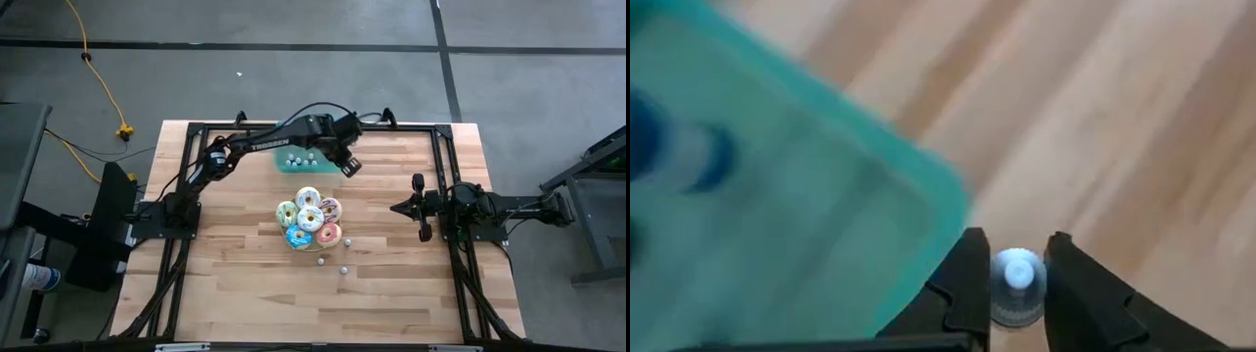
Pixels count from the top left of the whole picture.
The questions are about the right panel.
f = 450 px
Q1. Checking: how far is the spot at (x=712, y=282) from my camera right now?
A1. About 8.6 in.

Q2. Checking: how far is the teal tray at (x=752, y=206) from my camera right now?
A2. About 8.7 in.

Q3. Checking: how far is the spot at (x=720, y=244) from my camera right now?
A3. About 8.6 in.

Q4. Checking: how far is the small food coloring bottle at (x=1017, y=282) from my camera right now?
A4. About 3.5 in.

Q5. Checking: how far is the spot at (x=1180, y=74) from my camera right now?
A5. About 9.4 in.

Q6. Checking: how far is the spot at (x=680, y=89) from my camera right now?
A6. About 8.9 in.

